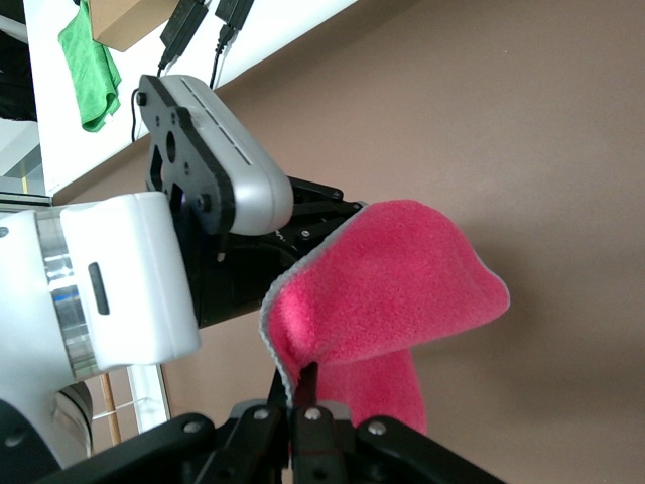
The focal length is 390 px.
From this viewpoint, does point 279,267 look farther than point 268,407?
Yes

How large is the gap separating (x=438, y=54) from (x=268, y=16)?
1.060 ft

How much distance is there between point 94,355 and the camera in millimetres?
151

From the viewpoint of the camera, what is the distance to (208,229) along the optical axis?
0.511 feet

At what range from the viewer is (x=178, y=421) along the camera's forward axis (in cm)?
11.0

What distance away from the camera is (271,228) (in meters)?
0.161

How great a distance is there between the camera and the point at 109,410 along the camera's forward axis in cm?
81.6

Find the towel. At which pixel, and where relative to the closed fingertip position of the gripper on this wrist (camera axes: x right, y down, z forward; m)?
(395, 293), offset (0.045, -0.035, 0.024)

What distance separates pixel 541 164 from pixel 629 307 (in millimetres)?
173

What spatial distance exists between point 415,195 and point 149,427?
0.765 meters

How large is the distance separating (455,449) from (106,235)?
0.501 metres

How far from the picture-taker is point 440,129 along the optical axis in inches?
19.65

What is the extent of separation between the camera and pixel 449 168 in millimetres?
494

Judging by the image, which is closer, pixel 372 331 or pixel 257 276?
pixel 372 331

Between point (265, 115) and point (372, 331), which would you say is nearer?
point (372, 331)

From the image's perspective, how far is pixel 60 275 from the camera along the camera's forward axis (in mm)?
147

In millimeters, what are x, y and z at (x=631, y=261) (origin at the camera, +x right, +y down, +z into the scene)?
(312, 18, 393)

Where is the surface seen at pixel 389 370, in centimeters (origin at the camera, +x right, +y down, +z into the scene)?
(3.3, 6.6, 20.2)
